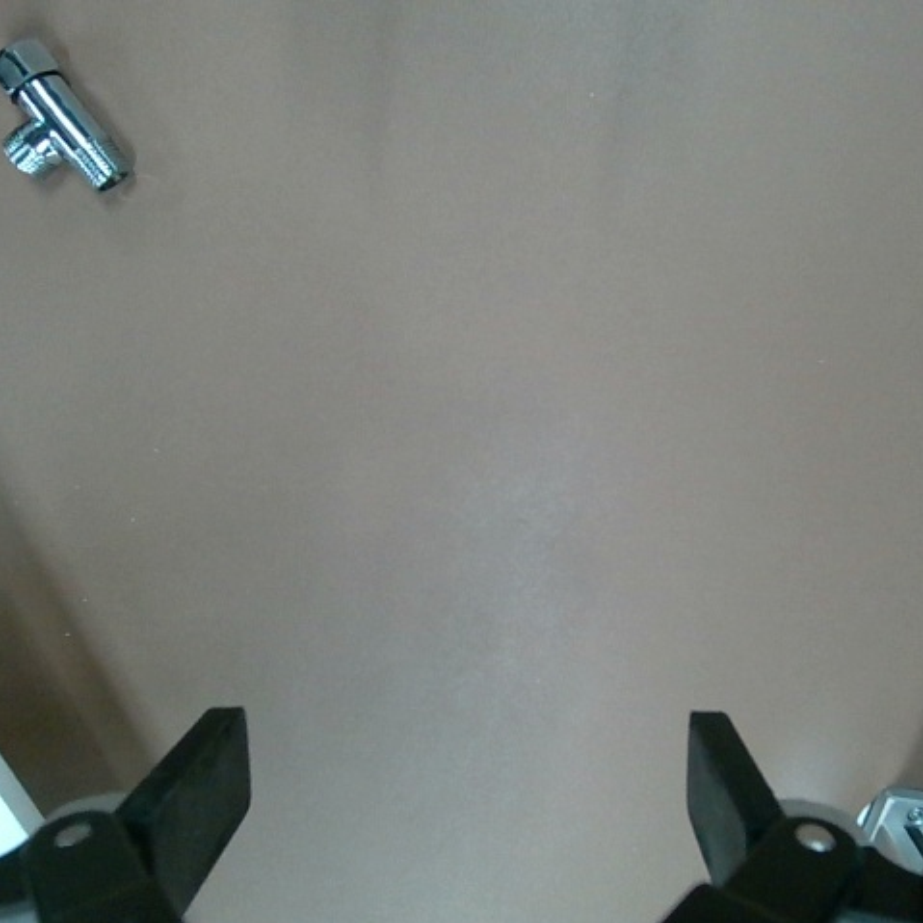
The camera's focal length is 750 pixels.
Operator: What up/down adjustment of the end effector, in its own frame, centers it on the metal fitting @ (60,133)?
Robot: You'd move 19.0 centimetres up.
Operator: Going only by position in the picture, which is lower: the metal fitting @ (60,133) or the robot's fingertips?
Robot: The robot's fingertips are lower in the picture.
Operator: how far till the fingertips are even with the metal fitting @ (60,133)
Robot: Around 16.2 centimetres to go.
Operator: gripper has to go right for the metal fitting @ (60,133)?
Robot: Nope.
